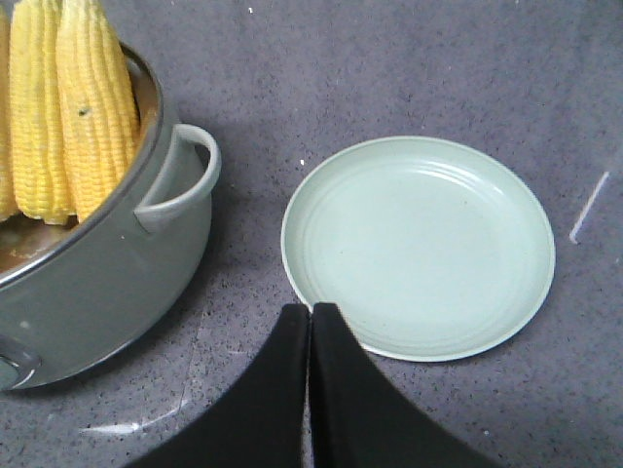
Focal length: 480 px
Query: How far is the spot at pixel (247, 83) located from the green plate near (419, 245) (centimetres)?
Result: 26.8 centimetres
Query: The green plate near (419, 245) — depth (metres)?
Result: 0.376 metres
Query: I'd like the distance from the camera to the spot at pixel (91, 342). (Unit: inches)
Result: 11.8 inches
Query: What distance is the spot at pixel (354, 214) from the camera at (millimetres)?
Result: 396 millimetres
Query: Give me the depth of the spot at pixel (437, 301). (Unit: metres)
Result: 0.347 metres
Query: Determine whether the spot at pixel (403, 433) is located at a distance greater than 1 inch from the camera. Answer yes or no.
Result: Yes
